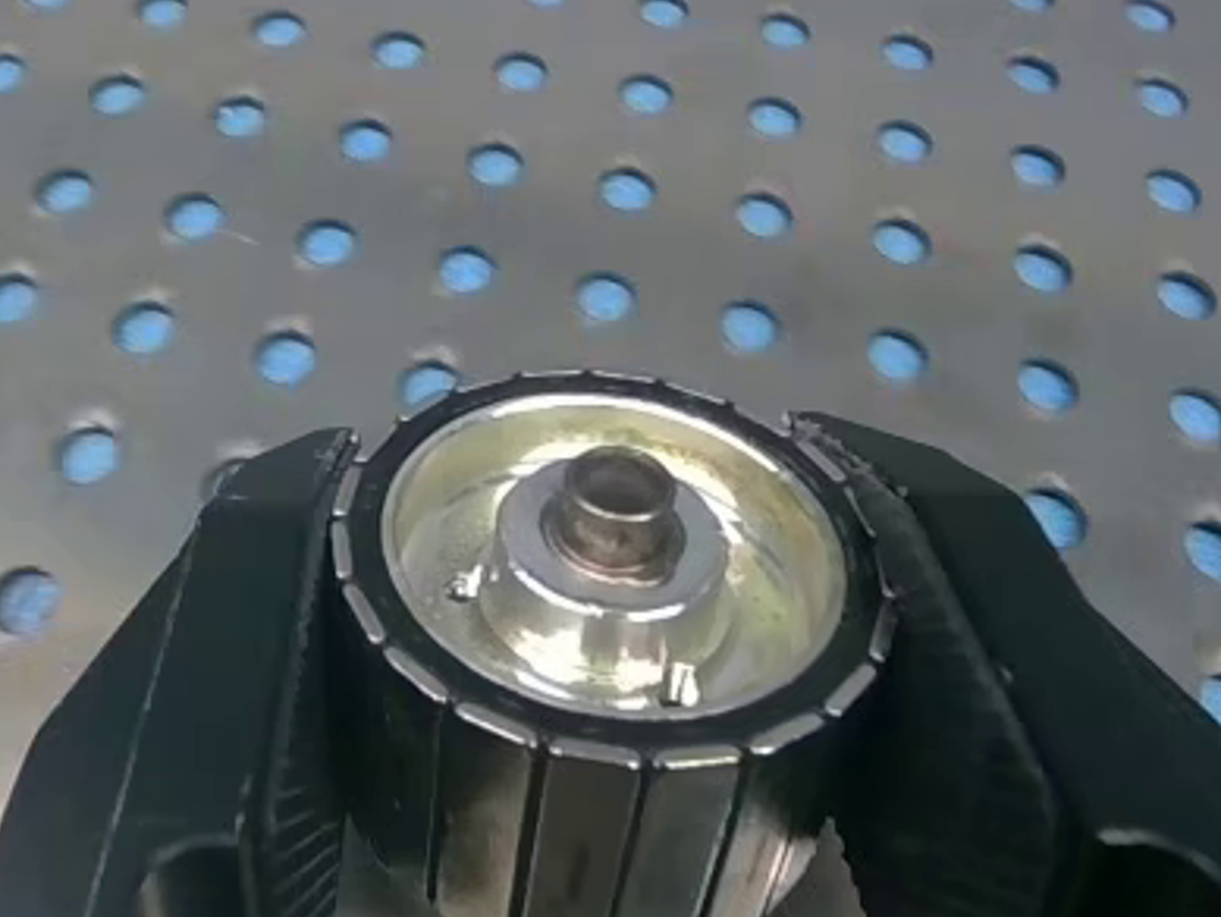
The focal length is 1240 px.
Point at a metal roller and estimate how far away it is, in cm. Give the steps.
Location: (616, 620)
Edges: (337, 668), (877, 668)
Apparent size = 877 - 337 = 540 px
Actual size: about 3.3 cm
Depth = focal length * actual size / apparent size = 1240 * 3.3 / 540 = 7.6 cm
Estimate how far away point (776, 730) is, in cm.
7.0
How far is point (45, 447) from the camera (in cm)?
12.9
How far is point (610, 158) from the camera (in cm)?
15.6
